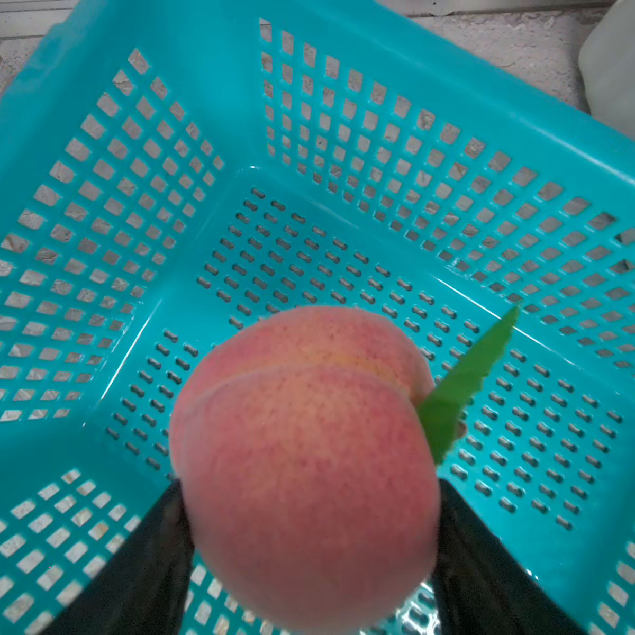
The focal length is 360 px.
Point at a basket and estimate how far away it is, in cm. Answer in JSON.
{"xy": [221, 164], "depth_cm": 21.1}
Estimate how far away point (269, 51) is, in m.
0.151
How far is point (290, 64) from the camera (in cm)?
15.2
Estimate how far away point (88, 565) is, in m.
0.165
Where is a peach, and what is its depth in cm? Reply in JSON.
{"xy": [309, 479], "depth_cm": 7.2}
